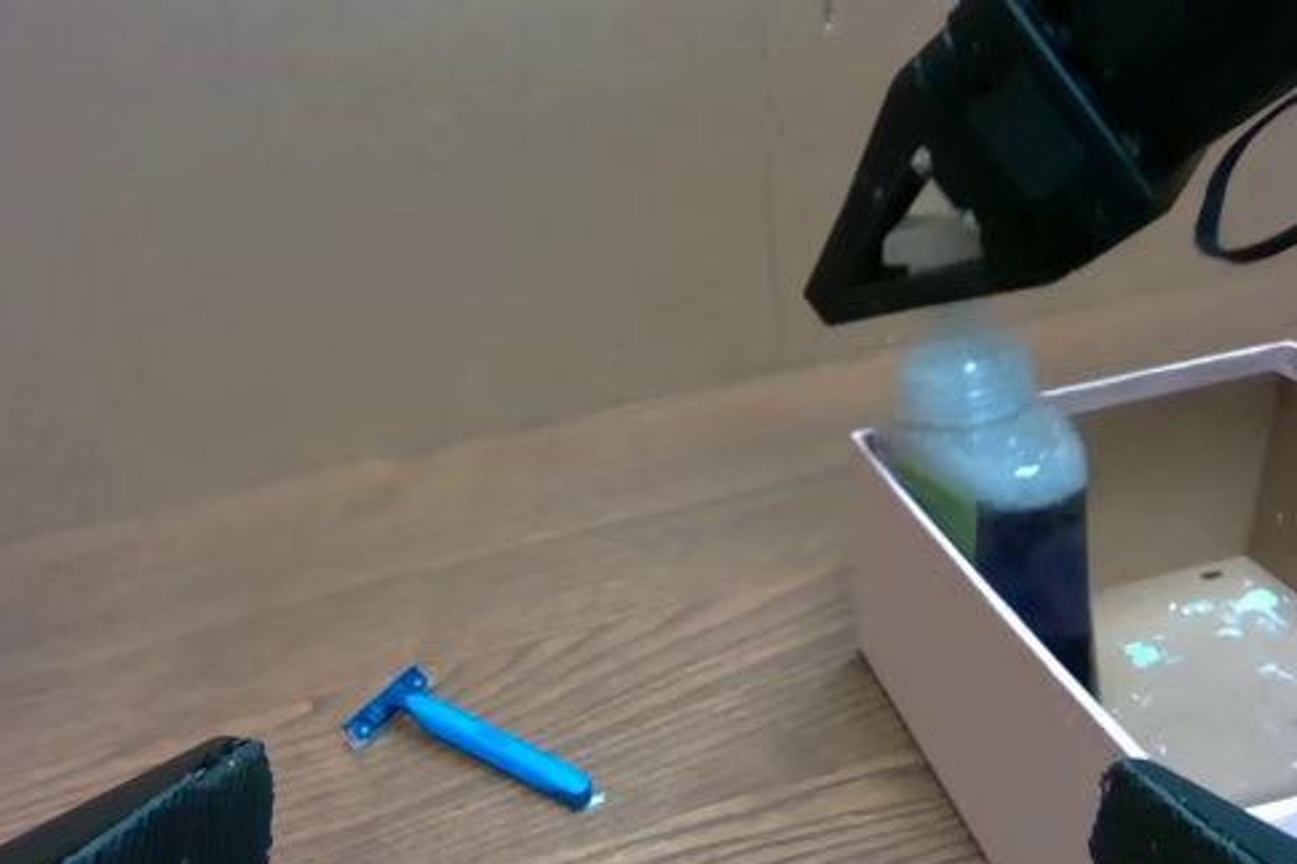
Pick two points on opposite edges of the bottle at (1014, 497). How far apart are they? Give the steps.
Actual span ≈ 10.8 cm
Edges: (920, 344), (1089, 620)
Apparent span = sqrt((1089 - 920)^2 + (620 - 344)^2) = 324 px
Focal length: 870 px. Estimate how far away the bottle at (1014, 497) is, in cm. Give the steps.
Depth = focal length * actual span / apparent span = 870 * 10.8 / 324 = 29.0 cm
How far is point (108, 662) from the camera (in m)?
0.433
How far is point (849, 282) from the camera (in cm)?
26.2
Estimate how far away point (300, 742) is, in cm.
36.4
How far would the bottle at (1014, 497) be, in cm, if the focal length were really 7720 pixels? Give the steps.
Depth = focal length * actual span / apparent span = 7720 * 10.8 / 324 = 257.3 cm
